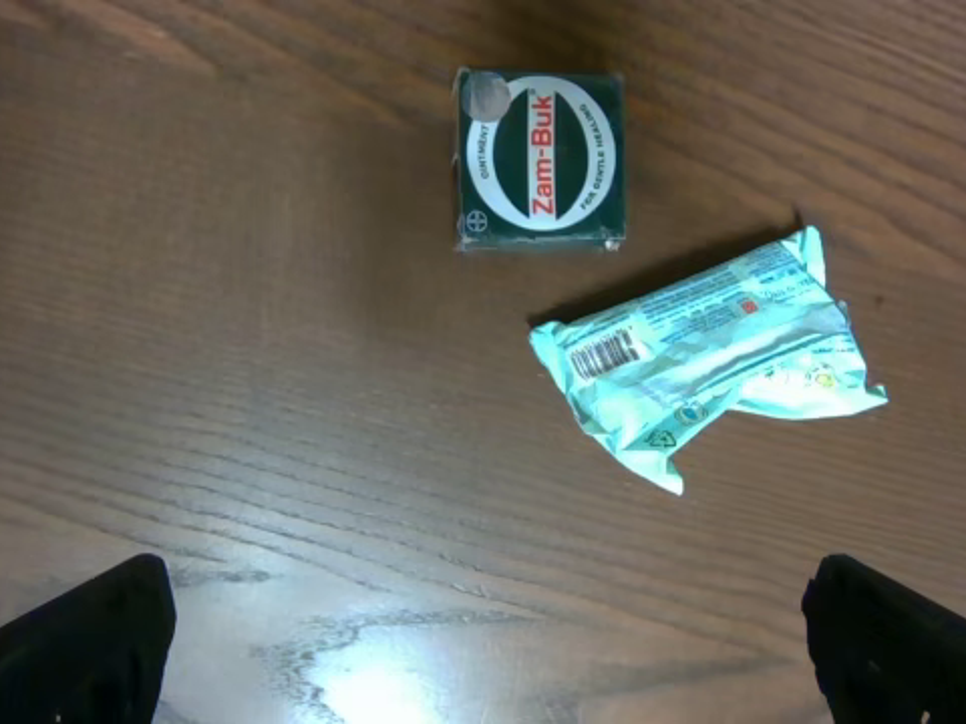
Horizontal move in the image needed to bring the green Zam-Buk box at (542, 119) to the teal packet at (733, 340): right.
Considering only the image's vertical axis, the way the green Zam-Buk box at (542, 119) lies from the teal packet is up.
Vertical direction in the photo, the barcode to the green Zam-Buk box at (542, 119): up.
